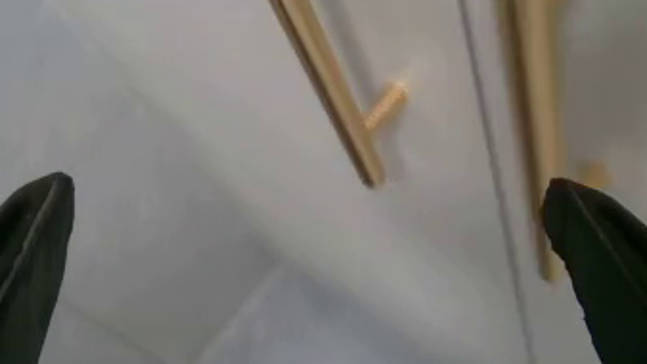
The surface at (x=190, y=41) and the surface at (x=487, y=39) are 0.241 metres apart.
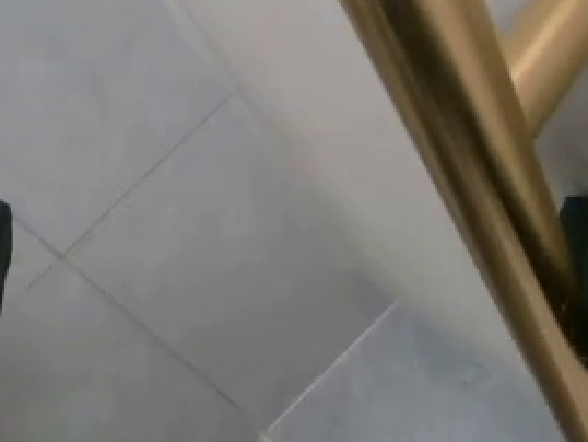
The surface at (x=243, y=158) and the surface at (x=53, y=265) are 0.203 metres apart.
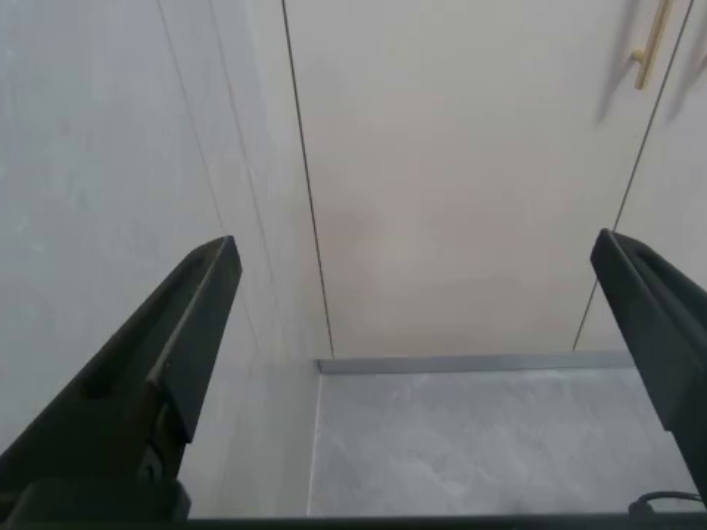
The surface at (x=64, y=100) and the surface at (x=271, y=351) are 0.366 metres apart.
